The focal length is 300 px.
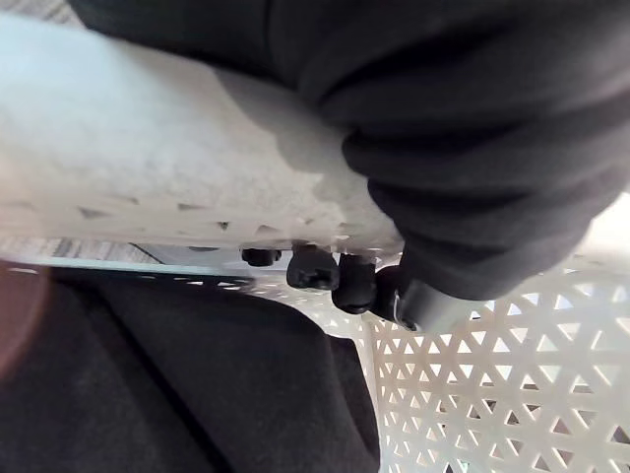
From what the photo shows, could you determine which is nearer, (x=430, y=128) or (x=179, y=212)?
(x=430, y=128)

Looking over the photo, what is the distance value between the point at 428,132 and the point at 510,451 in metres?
0.140

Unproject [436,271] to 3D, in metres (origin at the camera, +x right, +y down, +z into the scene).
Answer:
(0.031, 0.006, 0.079)

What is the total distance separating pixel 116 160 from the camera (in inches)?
2.30

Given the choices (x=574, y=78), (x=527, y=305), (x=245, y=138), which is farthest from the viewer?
(x=527, y=305)

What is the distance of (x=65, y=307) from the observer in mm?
78

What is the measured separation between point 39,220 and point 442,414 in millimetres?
178

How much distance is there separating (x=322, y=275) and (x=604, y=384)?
0.109 m

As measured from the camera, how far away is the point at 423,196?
63 mm

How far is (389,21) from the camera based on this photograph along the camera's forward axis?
0.132 feet

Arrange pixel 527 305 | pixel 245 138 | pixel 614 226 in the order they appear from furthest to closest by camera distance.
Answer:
pixel 527 305
pixel 614 226
pixel 245 138

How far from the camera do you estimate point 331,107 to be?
0.186ft

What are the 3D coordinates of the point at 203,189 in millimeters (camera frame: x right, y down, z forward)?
(-27, -13, 68)

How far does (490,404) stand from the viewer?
13.2 centimetres

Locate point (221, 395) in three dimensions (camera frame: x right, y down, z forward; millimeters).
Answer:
(-27, 40, 80)

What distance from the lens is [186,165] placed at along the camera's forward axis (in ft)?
0.206

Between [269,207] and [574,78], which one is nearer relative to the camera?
[574,78]

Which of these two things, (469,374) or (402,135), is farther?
(469,374)

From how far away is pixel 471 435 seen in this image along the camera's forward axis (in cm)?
13.7

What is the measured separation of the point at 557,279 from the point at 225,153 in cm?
13.4

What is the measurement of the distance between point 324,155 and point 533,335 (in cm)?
11.7

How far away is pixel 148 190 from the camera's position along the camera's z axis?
0.214 feet

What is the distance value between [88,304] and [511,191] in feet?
0.349
